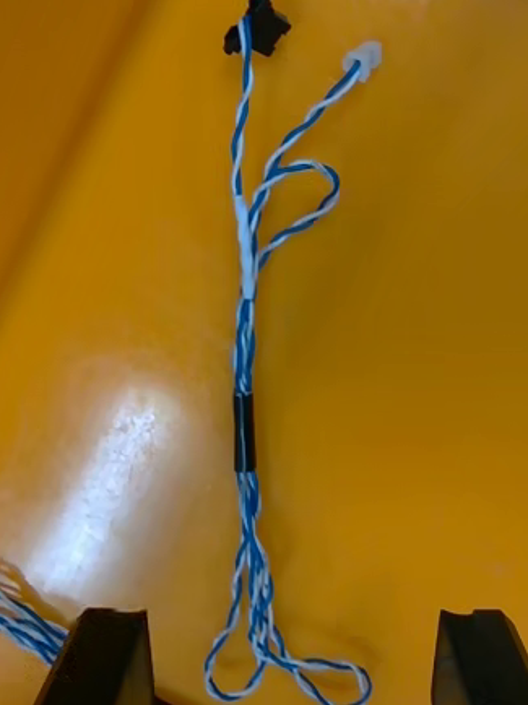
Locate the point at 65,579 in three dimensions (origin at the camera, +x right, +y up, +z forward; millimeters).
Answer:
(-52, -59, 174)

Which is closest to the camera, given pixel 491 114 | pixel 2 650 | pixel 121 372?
pixel 491 114

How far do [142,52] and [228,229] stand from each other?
0.043 metres

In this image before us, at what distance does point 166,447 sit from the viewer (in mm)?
162

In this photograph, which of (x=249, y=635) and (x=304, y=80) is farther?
(x=249, y=635)

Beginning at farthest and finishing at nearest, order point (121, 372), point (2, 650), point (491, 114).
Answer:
point (2, 650), point (121, 372), point (491, 114)

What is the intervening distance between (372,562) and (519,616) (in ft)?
0.134

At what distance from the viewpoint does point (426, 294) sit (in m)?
0.146

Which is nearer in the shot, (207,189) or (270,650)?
(207,189)

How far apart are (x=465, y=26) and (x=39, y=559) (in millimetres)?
166

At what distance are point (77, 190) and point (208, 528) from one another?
89 mm

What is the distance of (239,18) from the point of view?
13.5cm

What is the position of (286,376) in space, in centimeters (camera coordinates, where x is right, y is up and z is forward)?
(0.6, -0.5, 15.5)

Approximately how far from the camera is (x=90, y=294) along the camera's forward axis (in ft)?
0.508

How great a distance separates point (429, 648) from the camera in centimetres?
16.9

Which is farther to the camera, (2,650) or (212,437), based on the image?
(2,650)

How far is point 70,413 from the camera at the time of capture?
16.3 centimetres

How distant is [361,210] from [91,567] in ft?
0.376

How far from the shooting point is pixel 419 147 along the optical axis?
13.8 cm

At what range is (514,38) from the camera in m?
0.131

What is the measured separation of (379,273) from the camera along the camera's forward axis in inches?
5.76

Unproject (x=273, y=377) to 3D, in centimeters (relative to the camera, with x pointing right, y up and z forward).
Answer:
(0.2, -0.6, 15.5)
